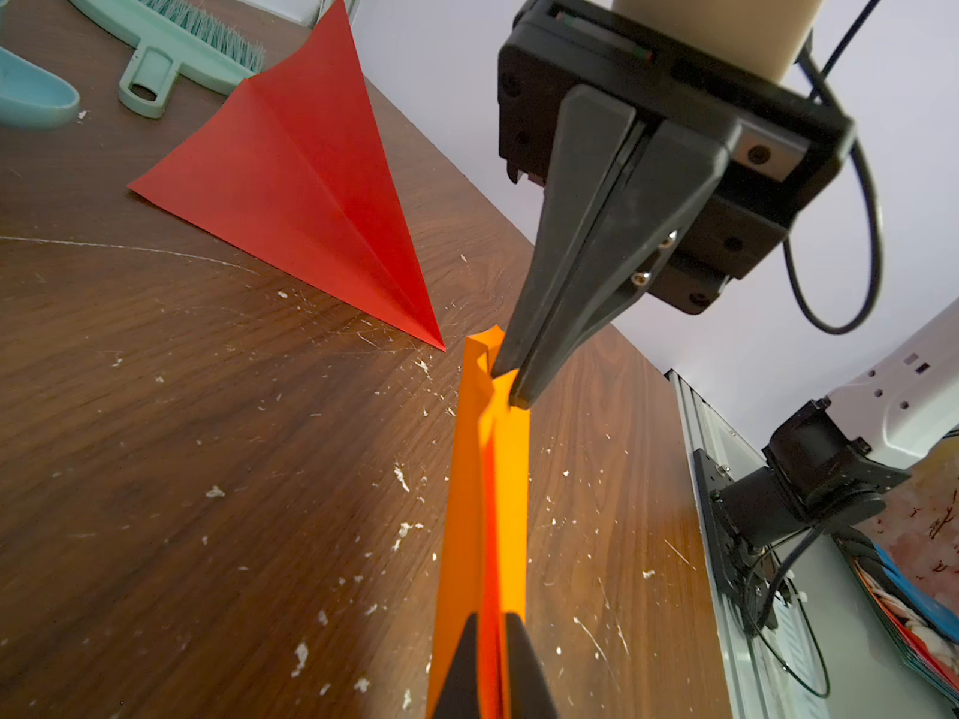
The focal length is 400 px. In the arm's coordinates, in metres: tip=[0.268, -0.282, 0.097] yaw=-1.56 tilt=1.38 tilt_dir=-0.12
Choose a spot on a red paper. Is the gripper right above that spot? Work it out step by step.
Red paper: at (278, 178)
Where the gripper would land: (489, 619)
Error right in the picture ≈ -0.136 m
Error up in the picture ≈ 0.267 m
Picture right, in the arm's axes = (cos(yaw), sin(yaw)) = (cos(-1.56), sin(-1.56)) = (0.011, -1.000)
Picture up, in the arm's axes = (-sin(yaw), cos(yaw)) = (1.000, 0.011)
Move = error right × picture right + error up × picture up = -0.136 × (0.011, -1.000) + 0.267 × (1.000, 0.011) = (0.266, 0.139) m
Target = tip + move = (0.268, -0.282) + (0.266, 0.139) = (0.534, -0.143) m
Length of the move = √(0.266² + 0.139²) = 0.300 m
Lined up (within 0.02 m)? 0.300 ≥ 0.02, so no
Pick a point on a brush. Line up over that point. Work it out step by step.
Brush: at (178, 36)
Where the gripper would land: (489, 619)
Error right in the picture ≈ -0.244 m
Error up in the picture ≈ 0.349 m
Picture right, in the arm's axes = (cos(yaw), sin(yaw)) = (cos(-1.56), sin(-1.56)) = (0.011, -1.000)
Picture up, in the arm's axes = (-sin(yaw), cos(yaw)) = (1.000, 0.011)
Move = error right × picture right + error up × picture up = -0.244 × (0.011, -1.000) + 0.349 × (1.000, 0.011) = (0.346, 0.248) m
Target = tip + move = (0.268, -0.282) + (0.346, 0.248) = (0.614, -0.034) m
Length of the move = √(0.346² + 0.248²) = 0.426 m
Lined up to begin with (within 0.02 m)? 0.426 ≥ 0.02, so no
